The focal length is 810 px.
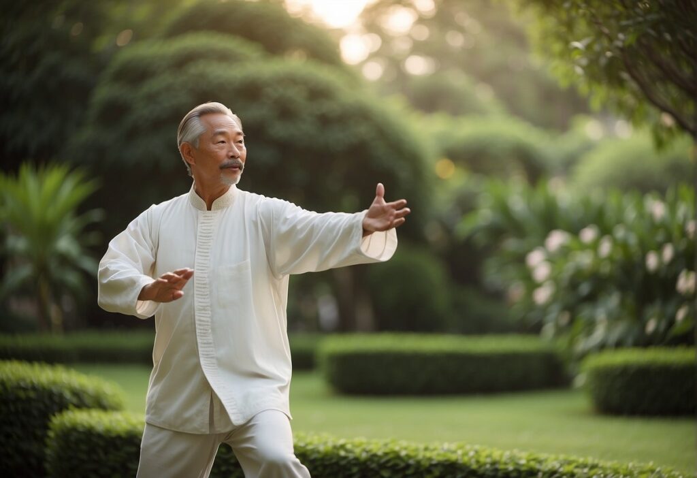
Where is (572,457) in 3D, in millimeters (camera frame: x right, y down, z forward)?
(1138, 1107, 4090)

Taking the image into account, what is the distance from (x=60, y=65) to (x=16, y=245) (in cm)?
321

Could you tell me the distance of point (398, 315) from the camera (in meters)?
15.3

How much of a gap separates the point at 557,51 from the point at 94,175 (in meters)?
9.00

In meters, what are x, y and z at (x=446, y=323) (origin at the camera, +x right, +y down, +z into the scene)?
(1.88, 1.63, 15.54)

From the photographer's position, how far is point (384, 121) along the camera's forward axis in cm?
1384

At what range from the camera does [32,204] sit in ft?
34.9

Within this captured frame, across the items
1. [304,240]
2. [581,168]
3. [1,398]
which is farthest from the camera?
[581,168]

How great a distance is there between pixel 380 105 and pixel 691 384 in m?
7.92

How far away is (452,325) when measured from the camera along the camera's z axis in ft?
53.4

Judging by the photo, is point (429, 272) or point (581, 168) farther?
point (581, 168)

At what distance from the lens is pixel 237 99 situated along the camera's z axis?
12609 millimetres

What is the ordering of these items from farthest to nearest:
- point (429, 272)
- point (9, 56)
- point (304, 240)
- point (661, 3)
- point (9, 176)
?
point (429, 272) > point (9, 176) > point (9, 56) > point (661, 3) > point (304, 240)

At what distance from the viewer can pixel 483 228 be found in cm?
1157

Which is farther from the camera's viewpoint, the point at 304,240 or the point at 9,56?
the point at 9,56

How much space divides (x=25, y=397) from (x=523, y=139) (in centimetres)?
1663

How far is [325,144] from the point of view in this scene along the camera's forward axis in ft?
43.5

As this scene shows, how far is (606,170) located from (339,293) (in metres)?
6.01

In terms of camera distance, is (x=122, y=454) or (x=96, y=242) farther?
(x=96, y=242)

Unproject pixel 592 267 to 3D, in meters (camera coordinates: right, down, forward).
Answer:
(2.63, 0.30, 8.70)

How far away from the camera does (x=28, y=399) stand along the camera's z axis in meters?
4.92

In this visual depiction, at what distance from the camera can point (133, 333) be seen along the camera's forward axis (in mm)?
14008

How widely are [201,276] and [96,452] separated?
1967 mm
